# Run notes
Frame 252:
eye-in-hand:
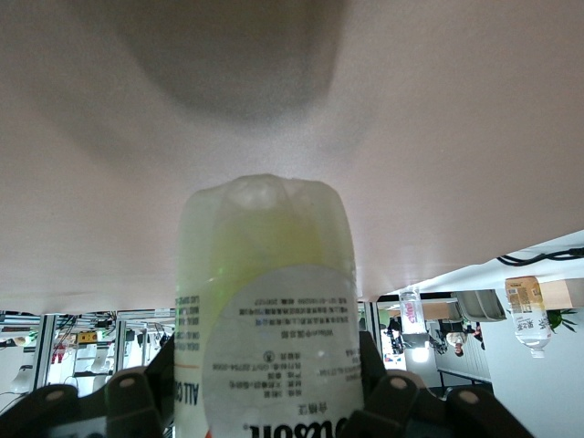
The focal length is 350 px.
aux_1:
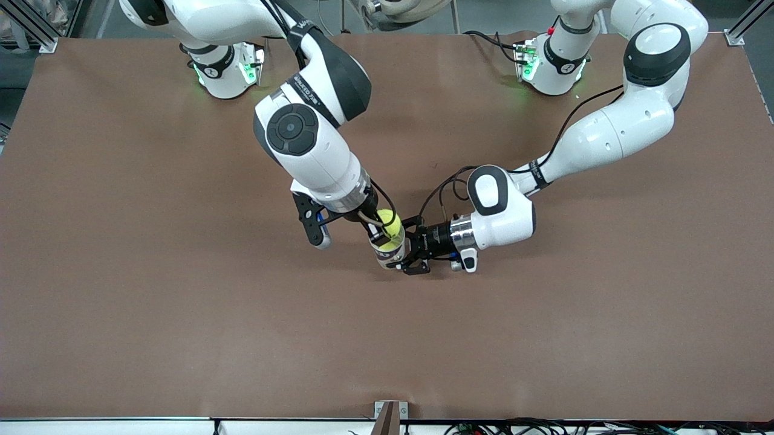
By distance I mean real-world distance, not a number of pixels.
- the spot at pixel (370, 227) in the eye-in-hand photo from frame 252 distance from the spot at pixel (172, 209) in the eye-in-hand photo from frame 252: 19.8 cm.
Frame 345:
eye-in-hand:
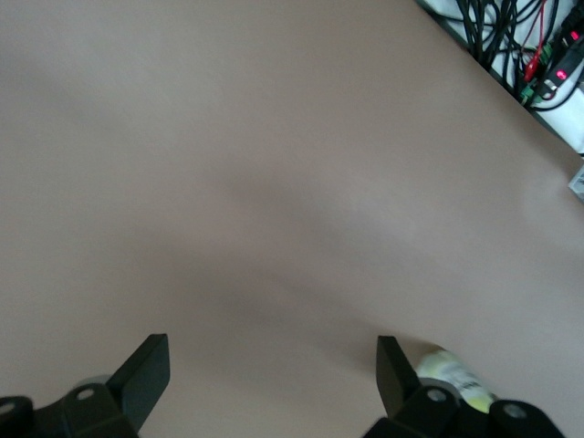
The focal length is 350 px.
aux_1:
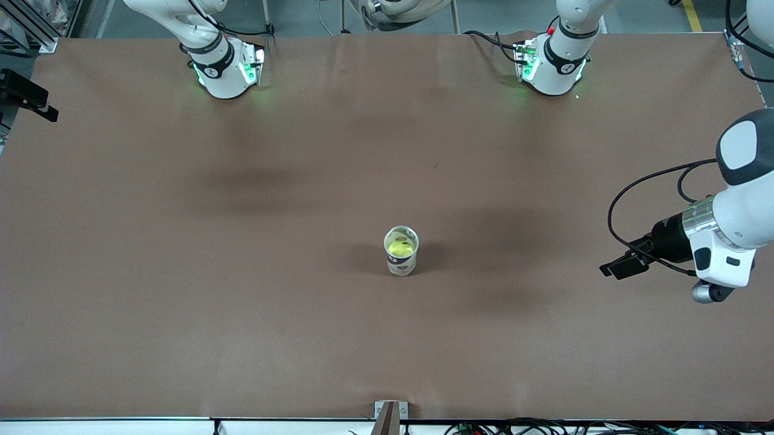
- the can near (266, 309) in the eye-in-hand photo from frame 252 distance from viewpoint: 11.2 cm.
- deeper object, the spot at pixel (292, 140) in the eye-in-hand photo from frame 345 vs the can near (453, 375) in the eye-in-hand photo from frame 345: The can near (453, 375) in the eye-in-hand photo from frame 345.
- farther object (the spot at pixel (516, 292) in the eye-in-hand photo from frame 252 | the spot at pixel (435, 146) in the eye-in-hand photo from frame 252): The spot at pixel (516, 292) in the eye-in-hand photo from frame 252.
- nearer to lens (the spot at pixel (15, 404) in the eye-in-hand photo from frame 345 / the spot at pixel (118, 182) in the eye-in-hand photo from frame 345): The spot at pixel (15, 404) in the eye-in-hand photo from frame 345.
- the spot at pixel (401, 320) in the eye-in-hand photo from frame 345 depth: 54.0 cm.
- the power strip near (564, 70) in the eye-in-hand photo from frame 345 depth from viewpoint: 45.4 cm.
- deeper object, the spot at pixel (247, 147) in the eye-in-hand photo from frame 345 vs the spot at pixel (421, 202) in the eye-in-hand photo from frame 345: The spot at pixel (421, 202) in the eye-in-hand photo from frame 345.
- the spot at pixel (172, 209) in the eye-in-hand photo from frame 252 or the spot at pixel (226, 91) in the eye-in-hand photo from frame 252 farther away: The spot at pixel (172, 209) in the eye-in-hand photo from frame 252.
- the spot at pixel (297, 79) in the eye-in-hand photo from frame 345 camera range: 41.8 cm.
